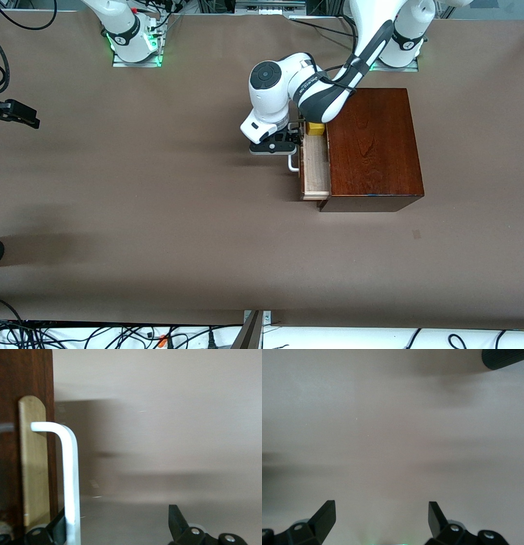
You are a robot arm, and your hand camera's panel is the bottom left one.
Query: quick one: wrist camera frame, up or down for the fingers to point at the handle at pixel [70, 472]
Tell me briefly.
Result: Up in the wrist-cam view.
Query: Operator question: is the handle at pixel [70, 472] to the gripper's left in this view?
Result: yes
